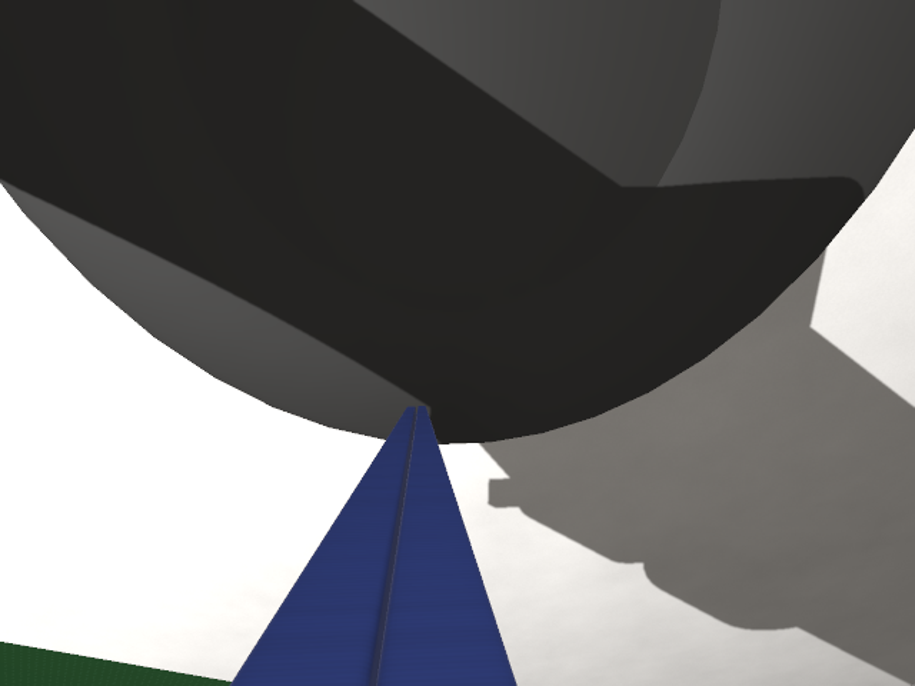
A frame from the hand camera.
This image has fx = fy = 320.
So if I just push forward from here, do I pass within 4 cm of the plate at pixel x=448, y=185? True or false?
False.
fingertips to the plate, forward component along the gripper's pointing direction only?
1.7 cm.
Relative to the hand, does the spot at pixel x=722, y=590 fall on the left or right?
Right.
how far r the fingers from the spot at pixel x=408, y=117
8.1 cm.
